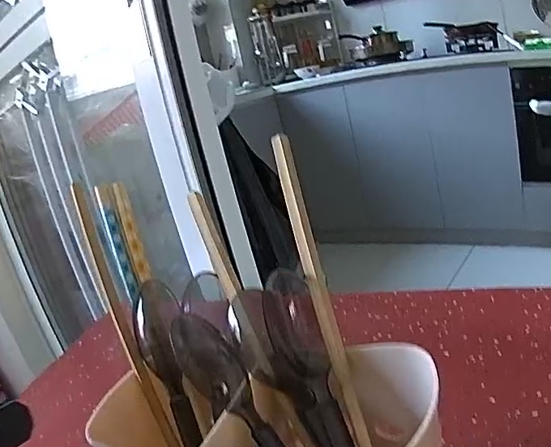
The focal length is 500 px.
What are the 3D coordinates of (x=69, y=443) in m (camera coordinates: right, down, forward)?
(-0.211, 0.198, 0.426)

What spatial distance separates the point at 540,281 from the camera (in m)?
1.53

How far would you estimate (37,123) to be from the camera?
824 millimetres

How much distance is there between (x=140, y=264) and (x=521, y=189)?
1773mm

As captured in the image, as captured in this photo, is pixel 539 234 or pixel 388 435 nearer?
pixel 388 435

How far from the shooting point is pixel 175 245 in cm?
81.1

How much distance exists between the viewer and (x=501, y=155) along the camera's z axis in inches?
68.04

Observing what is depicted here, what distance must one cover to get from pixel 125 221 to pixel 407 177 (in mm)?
1833

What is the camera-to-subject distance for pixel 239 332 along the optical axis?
0.23 metres

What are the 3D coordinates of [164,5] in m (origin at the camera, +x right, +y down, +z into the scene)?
(-0.150, -0.285, 0.591)

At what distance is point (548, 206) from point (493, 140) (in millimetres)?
327

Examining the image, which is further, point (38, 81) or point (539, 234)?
point (539, 234)

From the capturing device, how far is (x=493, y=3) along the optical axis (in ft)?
6.45

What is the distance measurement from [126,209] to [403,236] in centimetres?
193.7

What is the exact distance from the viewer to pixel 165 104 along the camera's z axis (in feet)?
2.02

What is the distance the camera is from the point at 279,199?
1.07 metres

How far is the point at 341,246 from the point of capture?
228.2cm

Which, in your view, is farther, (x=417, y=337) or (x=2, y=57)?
(x=2, y=57)

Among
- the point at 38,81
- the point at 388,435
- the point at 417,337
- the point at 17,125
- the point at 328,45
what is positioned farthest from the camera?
the point at 328,45

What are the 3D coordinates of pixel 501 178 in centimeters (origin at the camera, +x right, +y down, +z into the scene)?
(84.2, -20.0, 176.1)

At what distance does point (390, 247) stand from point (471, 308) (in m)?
1.69

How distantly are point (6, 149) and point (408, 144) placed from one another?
4.836 feet

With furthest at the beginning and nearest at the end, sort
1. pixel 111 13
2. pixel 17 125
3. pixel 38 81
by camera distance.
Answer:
1. pixel 17 125
2. pixel 38 81
3. pixel 111 13
